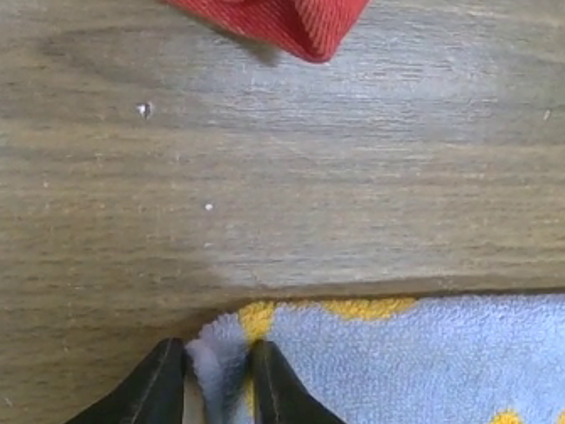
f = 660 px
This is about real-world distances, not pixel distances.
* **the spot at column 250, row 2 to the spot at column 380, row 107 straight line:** 0.041m
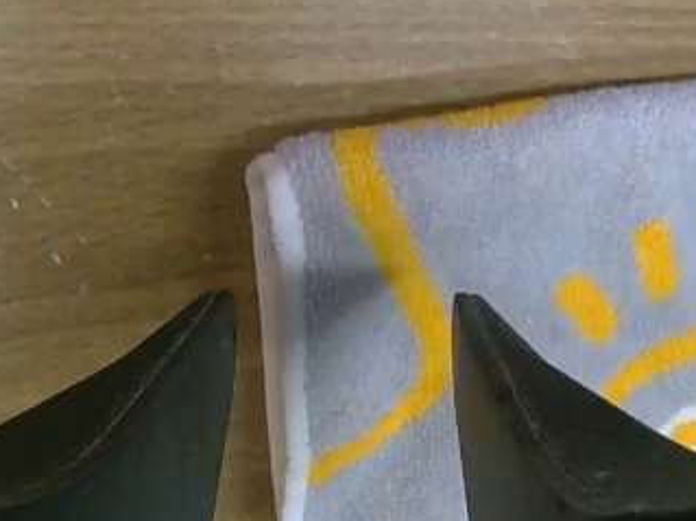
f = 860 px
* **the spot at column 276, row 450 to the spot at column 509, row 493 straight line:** 0.107m
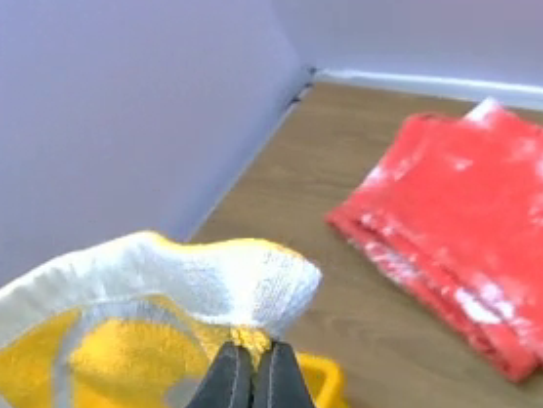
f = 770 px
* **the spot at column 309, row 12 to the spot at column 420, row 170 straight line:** 0.311m
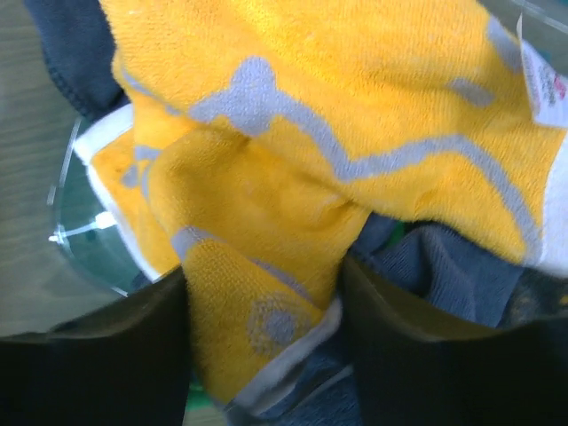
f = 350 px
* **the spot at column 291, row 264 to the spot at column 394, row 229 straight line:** 0.057m
